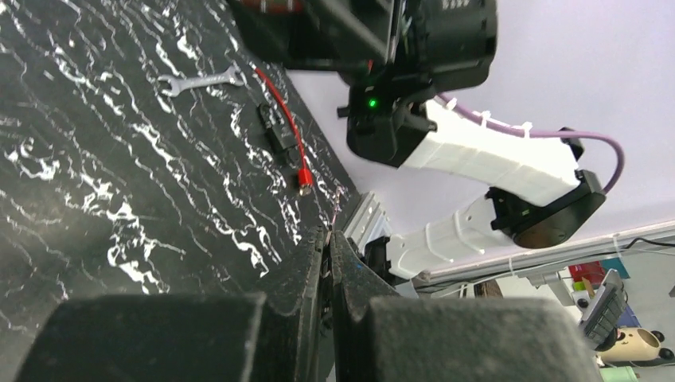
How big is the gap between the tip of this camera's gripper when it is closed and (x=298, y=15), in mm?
99

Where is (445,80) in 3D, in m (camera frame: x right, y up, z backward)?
(0.088, 0.087, -0.264)

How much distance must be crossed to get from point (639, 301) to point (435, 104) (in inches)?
133.00

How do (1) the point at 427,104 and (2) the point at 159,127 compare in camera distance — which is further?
(2) the point at 159,127

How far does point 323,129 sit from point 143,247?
1.680ft

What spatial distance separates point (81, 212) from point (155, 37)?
11.82 inches

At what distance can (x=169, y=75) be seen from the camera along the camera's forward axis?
20.33 inches

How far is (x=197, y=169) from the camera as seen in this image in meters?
0.50

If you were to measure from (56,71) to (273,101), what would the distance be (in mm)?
370

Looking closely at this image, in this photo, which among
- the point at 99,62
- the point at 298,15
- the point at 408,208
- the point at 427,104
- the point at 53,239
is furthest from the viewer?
the point at 408,208

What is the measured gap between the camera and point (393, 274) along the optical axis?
57.7 cm

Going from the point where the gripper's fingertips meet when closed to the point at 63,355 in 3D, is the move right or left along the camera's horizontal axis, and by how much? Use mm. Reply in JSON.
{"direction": "left", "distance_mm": 21}

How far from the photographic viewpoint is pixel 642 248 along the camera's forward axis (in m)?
0.65

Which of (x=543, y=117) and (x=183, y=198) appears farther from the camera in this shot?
(x=543, y=117)

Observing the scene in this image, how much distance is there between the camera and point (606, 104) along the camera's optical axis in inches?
24.31

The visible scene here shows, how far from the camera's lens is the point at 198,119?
1.743 ft

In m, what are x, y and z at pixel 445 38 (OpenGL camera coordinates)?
(0.077, 0.105, -0.231)

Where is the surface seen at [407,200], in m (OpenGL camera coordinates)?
(0.193, -0.017, -0.875)

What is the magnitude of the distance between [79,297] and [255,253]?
0.781 ft

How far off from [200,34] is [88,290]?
45.3cm

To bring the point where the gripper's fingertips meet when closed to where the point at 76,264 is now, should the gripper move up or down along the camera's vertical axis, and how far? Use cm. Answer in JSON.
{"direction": "down", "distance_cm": 5.4}

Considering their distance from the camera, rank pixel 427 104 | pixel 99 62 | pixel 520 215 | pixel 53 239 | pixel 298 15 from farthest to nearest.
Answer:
pixel 99 62, pixel 520 215, pixel 53 239, pixel 427 104, pixel 298 15

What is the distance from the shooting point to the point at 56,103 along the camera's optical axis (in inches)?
14.96

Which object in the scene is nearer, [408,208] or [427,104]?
[427,104]

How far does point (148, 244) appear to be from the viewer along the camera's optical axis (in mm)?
409

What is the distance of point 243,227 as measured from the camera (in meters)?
0.53

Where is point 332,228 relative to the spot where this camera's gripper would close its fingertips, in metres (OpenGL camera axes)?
(0.005, -0.054, -0.565)
